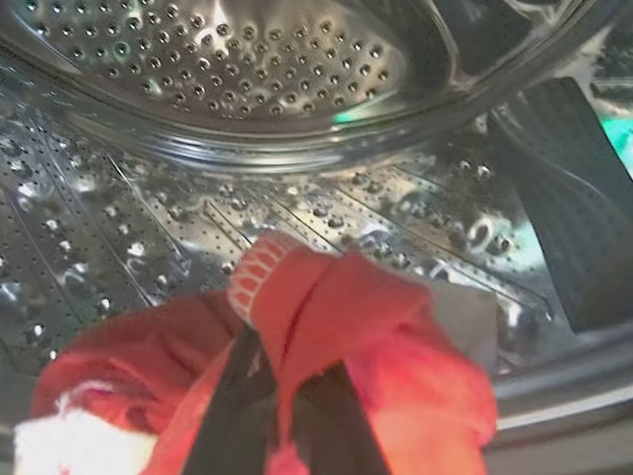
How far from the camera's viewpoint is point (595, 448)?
15.2cm

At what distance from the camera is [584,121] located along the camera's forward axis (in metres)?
0.30

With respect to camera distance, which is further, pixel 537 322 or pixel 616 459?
pixel 537 322

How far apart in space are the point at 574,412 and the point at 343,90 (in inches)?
11.51

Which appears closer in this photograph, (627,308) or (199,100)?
(627,308)

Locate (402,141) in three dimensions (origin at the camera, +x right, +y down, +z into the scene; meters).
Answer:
(0.067, -0.075, 0.396)

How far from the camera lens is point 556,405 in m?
0.17

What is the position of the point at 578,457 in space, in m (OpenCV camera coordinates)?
(0.082, 0.069, 0.154)

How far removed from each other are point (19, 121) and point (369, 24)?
24.9 centimetres

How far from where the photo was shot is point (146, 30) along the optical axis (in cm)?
34.9

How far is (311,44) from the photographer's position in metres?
0.36

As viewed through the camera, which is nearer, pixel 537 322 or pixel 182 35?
pixel 537 322

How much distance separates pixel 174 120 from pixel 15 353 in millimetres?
218

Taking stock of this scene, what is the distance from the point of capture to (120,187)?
0.35m

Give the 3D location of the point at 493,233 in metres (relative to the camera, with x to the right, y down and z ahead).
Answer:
(0.111, -0.002, 0.316)

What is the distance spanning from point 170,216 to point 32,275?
102 mm

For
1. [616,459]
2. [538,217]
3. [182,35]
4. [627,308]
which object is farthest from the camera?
[182,35]

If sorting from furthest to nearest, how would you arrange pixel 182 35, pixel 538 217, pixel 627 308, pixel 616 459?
pixel 182 35 → pixel 538 217 → pixel 627 308 → pixel 616 459

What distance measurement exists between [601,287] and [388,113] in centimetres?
21.2

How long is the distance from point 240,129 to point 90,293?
183 millimetres

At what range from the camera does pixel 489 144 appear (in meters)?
0.34

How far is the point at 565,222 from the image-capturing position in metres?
0.27

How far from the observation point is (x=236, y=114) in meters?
0.40
